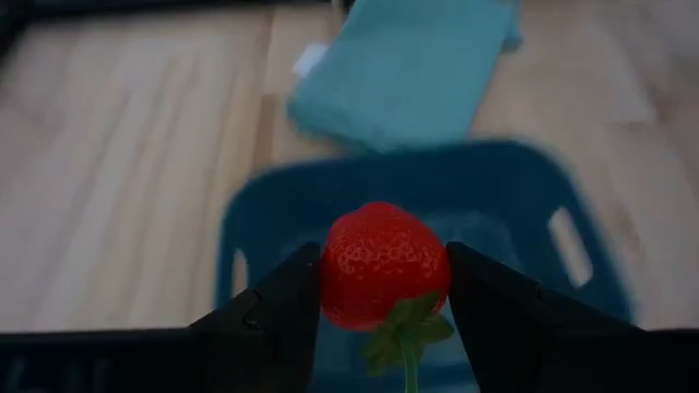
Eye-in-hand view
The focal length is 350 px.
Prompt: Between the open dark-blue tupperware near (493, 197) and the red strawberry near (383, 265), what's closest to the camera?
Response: The nearer one is the red strawberry.

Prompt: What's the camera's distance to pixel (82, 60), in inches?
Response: 12.3 in or so.

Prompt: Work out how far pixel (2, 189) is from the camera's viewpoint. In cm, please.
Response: It's roughly 24.6 cm from the lens.

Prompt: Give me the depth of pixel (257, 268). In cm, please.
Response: Pixel (257, 268) sits about 17.6 cm away.

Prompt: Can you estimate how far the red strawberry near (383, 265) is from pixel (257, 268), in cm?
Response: Roughly 10.1 cm.

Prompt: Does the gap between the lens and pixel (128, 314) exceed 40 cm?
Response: no

